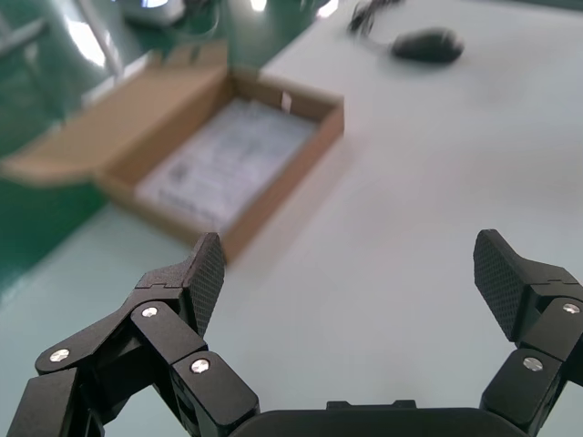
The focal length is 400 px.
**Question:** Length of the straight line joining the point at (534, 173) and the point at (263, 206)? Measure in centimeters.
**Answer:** 27.8 cm

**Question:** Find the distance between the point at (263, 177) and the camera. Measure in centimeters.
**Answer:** 45.0 cm

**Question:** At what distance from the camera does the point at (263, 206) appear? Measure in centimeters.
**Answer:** 39.6 cm

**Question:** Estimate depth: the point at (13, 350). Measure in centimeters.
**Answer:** 37.6 cm

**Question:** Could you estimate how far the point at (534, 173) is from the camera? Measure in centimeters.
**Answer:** 38.7 cm

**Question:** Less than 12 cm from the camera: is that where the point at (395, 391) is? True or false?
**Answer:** false

